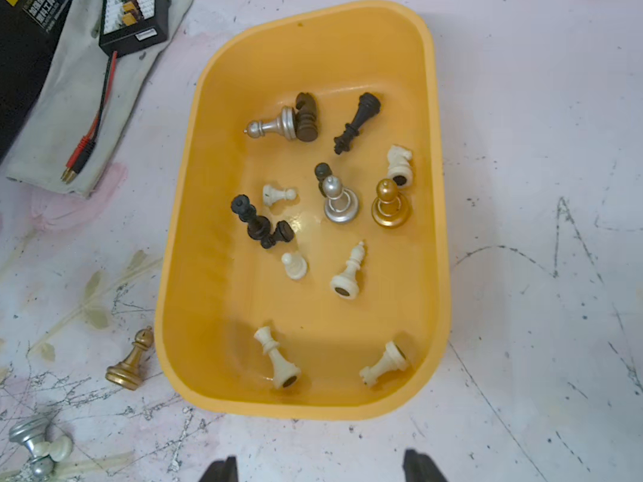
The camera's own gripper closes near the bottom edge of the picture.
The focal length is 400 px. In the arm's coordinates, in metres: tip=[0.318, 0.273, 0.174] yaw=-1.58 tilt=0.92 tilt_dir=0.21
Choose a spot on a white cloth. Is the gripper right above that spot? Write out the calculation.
White cloth: pixel (82, 85)
Where the gripper would land: (389, 458)
Error right in the picture ~ -0.282 m
Error up in the picture ~ 0.313 m
Picture right, in the arm's axes = (cos(yaw), sin(yaw)) = (cos(-1.58), sin(-1.58)) = (-0.009, -1.000)
Picture up, in the arm's axes = (-sin(yaw), cos(yaw)) = (1.000, -0.009)
Move = error right * picture right + error up * picture up = -0.282 * (-0.009, -1.000) + 0.313 * (1.000, -0.009) = (0.316, 0.279) m
Goal = tip + move = (0.318, 0.273) + (0.316, 0.279) = (0.634, 0.552) m
Length of the move = sqrt(0.316**2 + 0.279**2) = 0.422 m
Lined up (within 0.02 m)? 0.422 >= 0.02, so no
